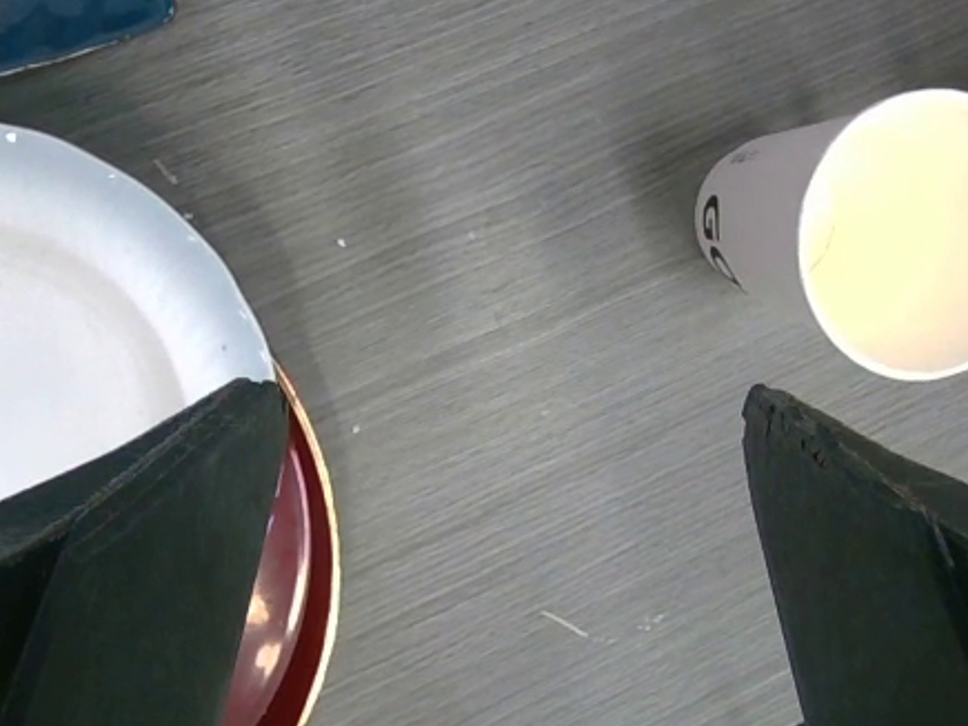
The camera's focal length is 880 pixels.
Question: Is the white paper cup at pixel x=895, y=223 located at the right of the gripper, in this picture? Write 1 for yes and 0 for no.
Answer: 1

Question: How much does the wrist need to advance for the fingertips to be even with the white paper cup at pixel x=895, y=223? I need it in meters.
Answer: around 0.144 m

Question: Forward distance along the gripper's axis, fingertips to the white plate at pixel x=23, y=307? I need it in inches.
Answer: around 4.1 in

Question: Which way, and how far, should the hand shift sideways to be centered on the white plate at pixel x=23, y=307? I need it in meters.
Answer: left by 0.170 m

